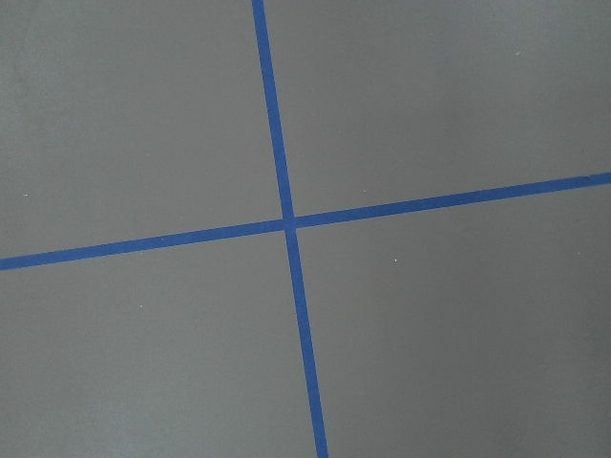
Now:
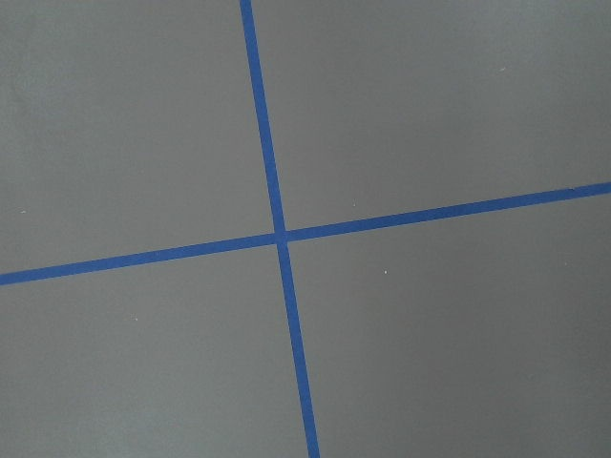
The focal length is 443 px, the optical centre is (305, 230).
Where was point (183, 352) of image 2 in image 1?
[189, 340]
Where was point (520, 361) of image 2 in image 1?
[532, 351]
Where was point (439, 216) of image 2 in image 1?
[451, 203]
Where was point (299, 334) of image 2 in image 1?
[307, 322]
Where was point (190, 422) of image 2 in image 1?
[195, 411]
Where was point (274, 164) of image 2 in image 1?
[283, 149]
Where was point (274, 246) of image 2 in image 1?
[282, 232]
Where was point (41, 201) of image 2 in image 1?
[44, 185]
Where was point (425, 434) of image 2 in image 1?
[434, 425]
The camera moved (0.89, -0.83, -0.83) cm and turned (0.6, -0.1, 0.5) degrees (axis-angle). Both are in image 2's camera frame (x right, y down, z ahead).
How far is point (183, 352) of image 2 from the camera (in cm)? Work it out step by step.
Same point in image 1: (189, 340)
Lens distortion: small
Corrected for the turn = (189, 340) rotated by (-0.6, 0.1, -0.5) degrees = (191, 346)
Disparity in x = 191 - 183 = 8 px, too small to triangulate
Estimated depth ~ 40.5 cm
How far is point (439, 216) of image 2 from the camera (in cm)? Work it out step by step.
Same point in image 1: (451, 203)
Lens distortion: small
Corrected for the turn = (451, 203) rotated by (-0.6, 0.1, -0.5) degrees = (452, 206)
Disparity in x = 452 - 439 = 13 px
Pixels from centre = 452 - 305 = 147 px
Depth = (focal length * move right - pixels from centre * move ahead) / disparity = (443 * 0.89 - 147 * (-0.83)) / 13 = (394.27 - (-122.01)) / 13 = 516.28 / 13 = 39.7 cm
